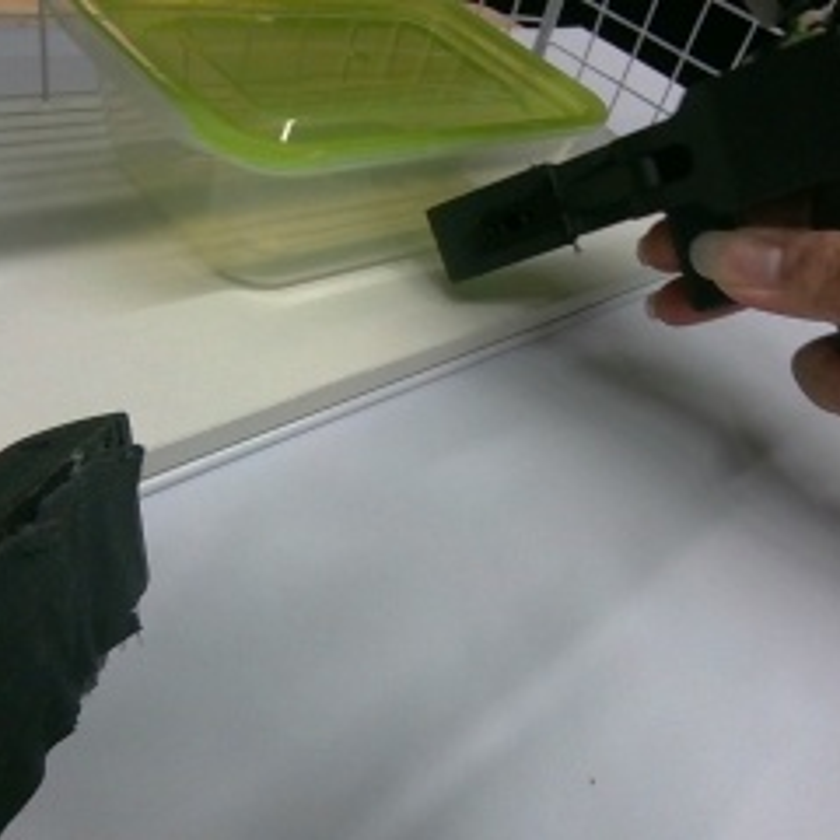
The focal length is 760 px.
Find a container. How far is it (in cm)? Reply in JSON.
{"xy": [313, 113], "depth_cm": 19.8}
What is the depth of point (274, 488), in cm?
18.7
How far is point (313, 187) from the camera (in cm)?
21.2
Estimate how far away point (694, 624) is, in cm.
19.4
